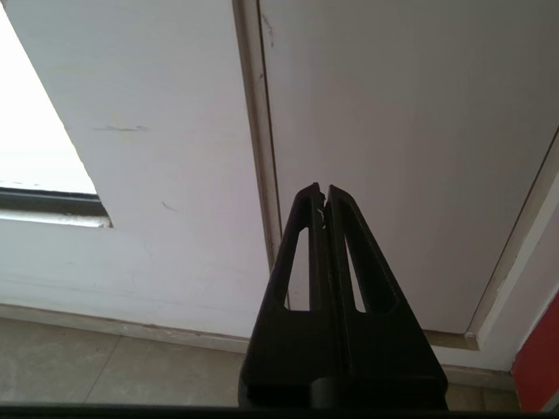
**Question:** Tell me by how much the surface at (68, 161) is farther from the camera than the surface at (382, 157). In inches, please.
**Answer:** 9.5 inches

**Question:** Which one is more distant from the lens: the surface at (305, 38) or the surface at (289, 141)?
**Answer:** The surface at (289, 141)

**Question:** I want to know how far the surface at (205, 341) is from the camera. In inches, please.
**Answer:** 48.6 inches

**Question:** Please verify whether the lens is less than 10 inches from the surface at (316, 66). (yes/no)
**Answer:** No

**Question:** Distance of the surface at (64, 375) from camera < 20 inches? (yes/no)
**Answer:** No

